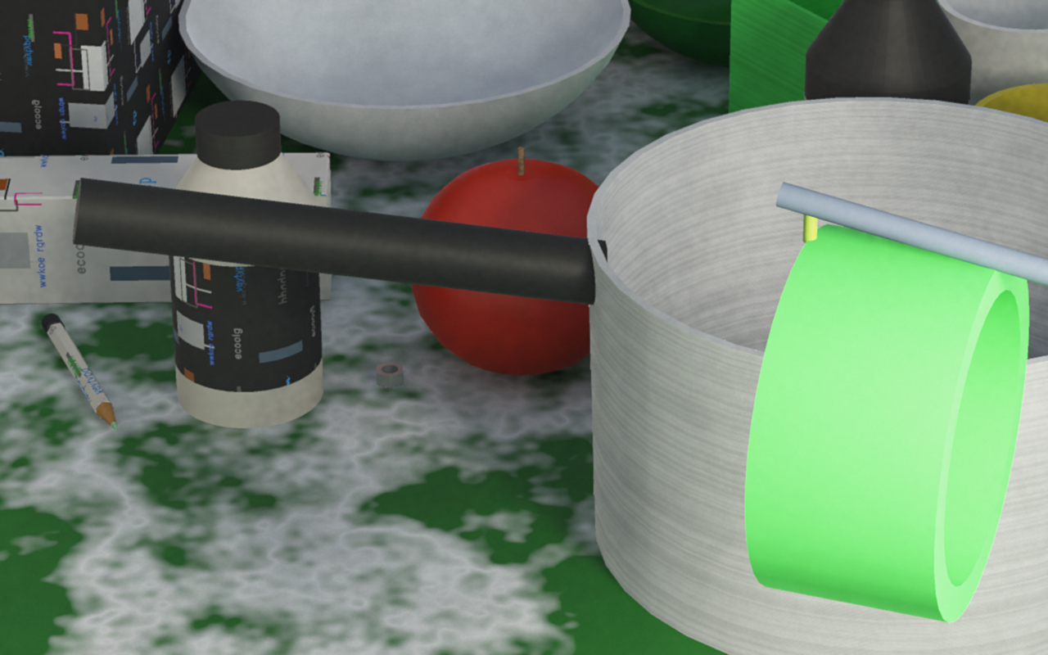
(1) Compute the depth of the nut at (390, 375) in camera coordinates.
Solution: 133 centimeters
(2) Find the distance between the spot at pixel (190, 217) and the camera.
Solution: 116 centimeters
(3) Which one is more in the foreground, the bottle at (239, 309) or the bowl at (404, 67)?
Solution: the bottle
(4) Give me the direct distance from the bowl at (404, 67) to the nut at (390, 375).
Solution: 27 centimeters
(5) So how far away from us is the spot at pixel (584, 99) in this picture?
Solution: 155 centimeters
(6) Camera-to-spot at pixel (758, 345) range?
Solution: 131 centimeters
